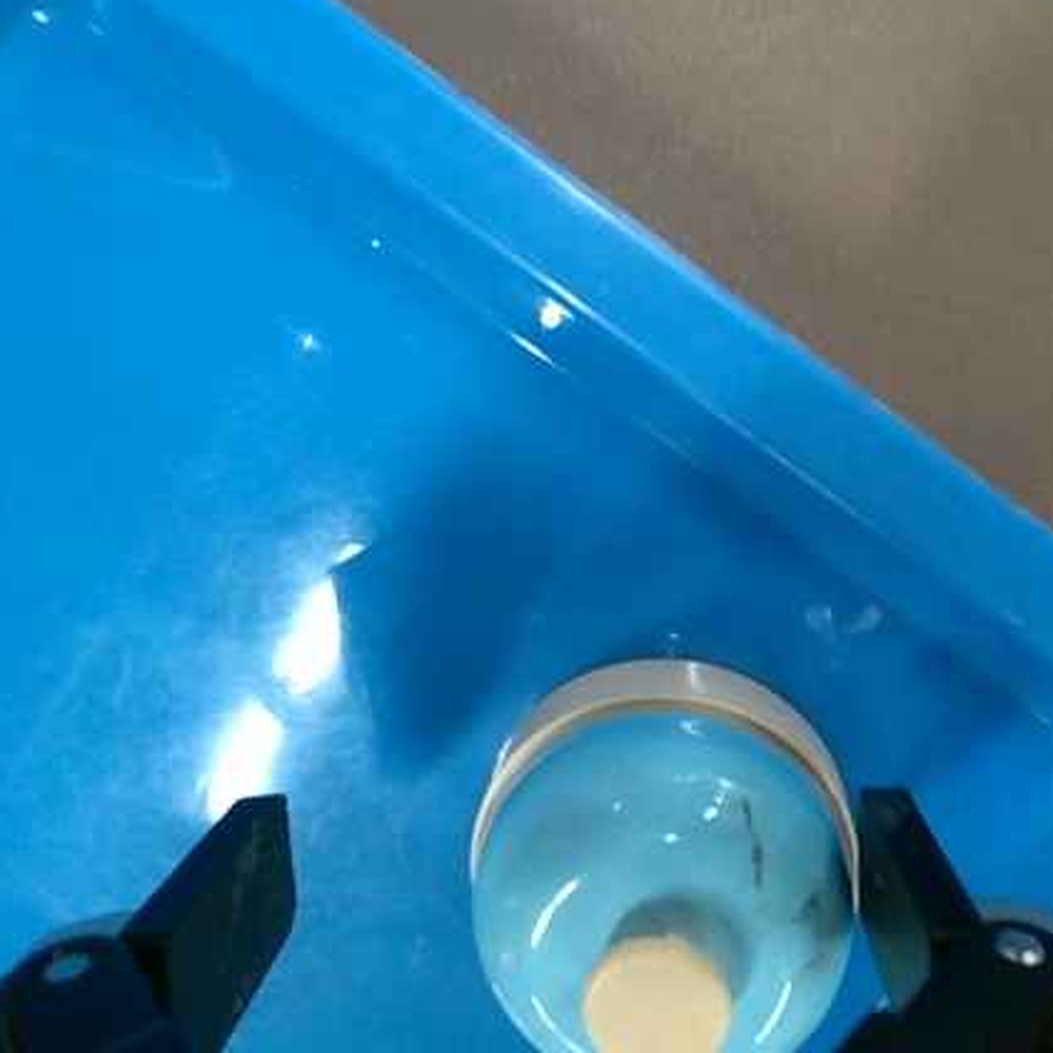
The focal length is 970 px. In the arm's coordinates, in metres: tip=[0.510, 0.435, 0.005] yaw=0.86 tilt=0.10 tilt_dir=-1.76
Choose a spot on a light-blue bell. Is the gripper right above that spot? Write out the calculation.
Light-blue bell: at (667, 869)
Spot straight below the gripper: (572, 809)
Error right in the image ≈ 0.018 m
Error up in the image ≈ 0.007 m (measured parallel to the ground, though from here the point appears below the landing spot)
Image right, in the arm's axes = (cos(yaw), sin(yaw)) = (cos(0.86), sin(0.86)) = (0.652, 0.758)
Image up, in the arm's axes = (-sin(yaw), cos(yaw)) = (-0.758, 0.652)
Move = error right × image right + error up × image up = 0.018 × (0.652, 0.758) + 0.007 × (-0.758, 0.652) = (0.006, 0.018) m
Goal = tip + move = (0.510, 0.435) + (0.006, 0.018) = (0.516, 0.453) m
Distance to move = √(0.006² + 0.018²) = 0.019 m
Lined up (within 0.02 m)? 0.019 < 0.02, so yes
